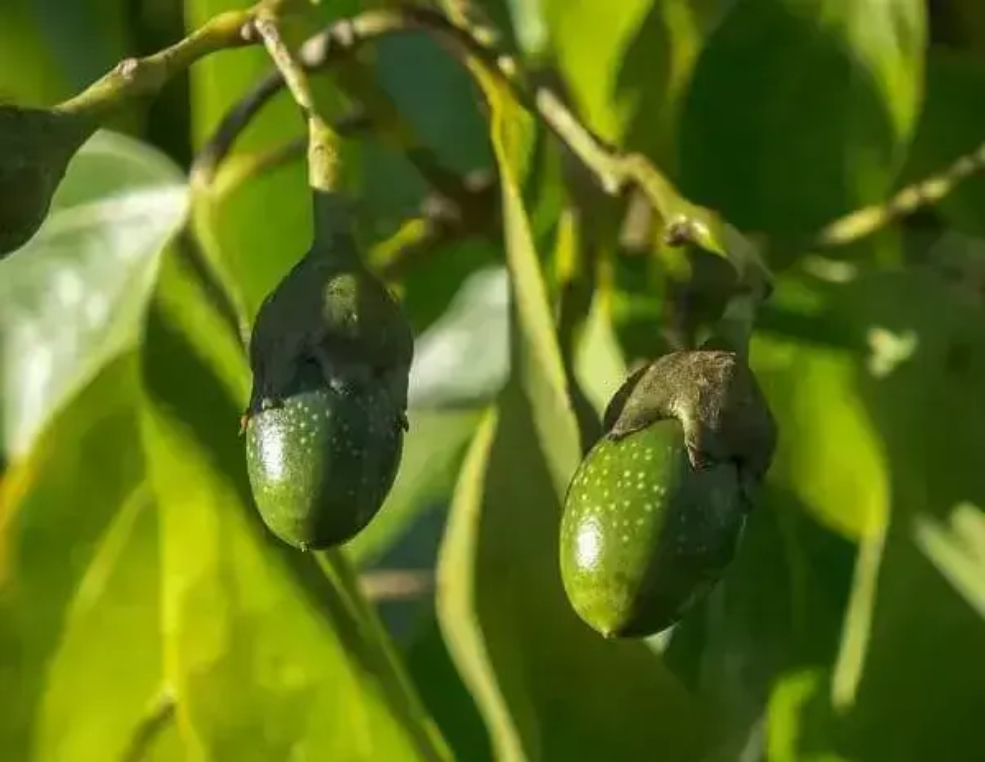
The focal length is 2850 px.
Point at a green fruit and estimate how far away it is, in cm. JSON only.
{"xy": [325, 393], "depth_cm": 24.8}
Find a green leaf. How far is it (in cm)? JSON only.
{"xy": [823, 421], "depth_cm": 30.5}
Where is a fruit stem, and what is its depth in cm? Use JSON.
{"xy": [307, 105], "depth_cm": 26.1}
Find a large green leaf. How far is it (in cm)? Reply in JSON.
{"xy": [250, 585], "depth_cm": 28.8}
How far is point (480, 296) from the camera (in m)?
0.34
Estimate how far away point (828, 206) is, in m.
0.32
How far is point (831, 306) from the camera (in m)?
0.31
